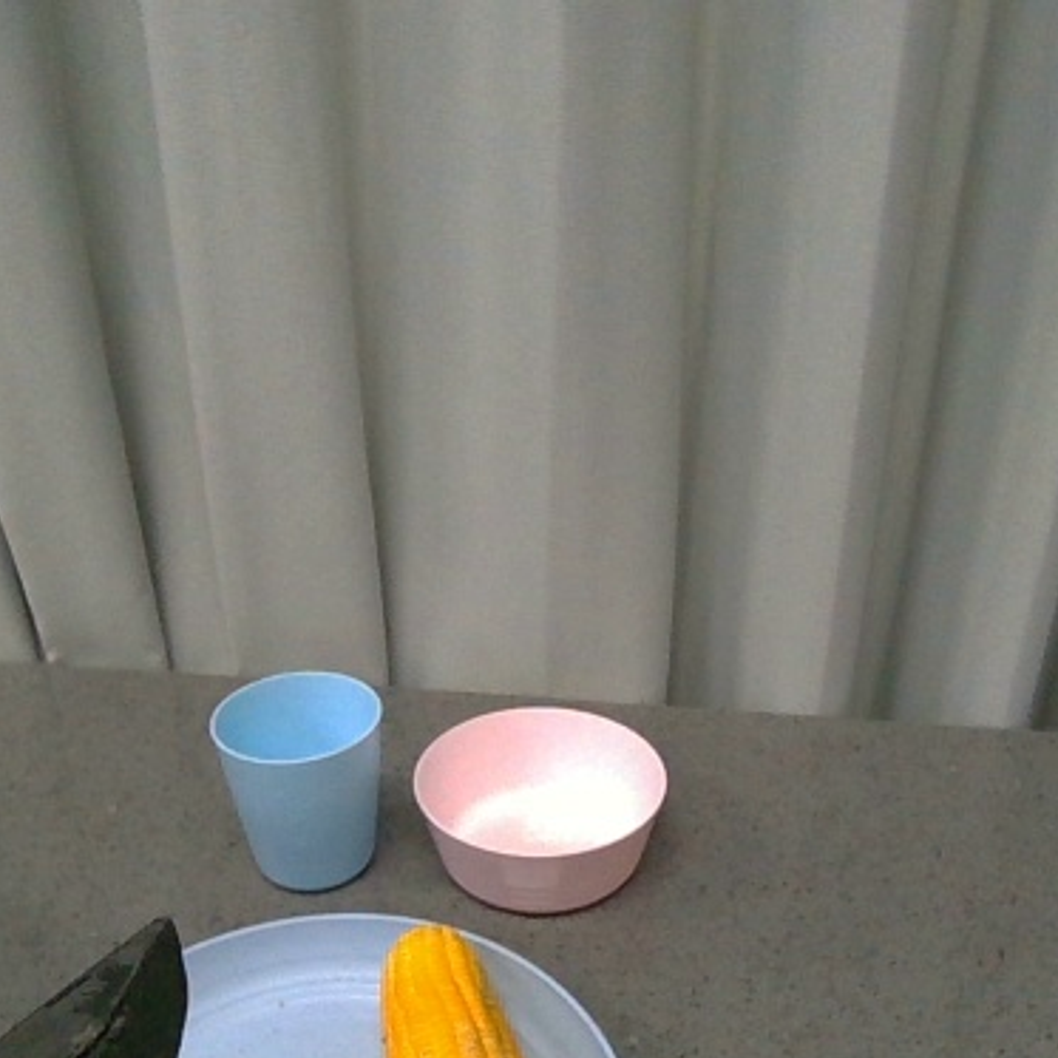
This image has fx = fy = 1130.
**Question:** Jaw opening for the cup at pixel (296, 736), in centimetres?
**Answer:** 6.7 centimetres.

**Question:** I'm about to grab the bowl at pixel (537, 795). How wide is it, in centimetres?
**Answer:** 11.3 centimetres.

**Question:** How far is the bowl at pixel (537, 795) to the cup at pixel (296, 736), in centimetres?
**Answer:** 12.7 centimetres.

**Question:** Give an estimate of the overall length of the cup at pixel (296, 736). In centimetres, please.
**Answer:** 10.3 centimetres.

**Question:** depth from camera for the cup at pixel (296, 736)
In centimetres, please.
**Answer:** 55.1 centimetres.

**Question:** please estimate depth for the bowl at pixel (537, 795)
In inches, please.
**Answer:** 23.2 inches.

